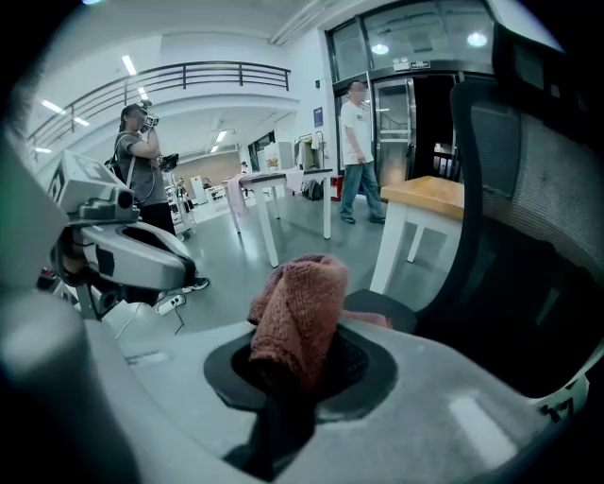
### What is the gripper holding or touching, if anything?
A reddish-brown cloth

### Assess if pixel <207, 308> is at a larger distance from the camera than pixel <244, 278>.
nope

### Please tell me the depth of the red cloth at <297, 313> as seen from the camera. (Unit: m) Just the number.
0.07

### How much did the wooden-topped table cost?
Can't tell from the photo

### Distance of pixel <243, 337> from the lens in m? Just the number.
0.07

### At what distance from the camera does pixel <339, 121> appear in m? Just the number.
2.54

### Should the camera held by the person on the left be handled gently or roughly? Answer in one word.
Gently

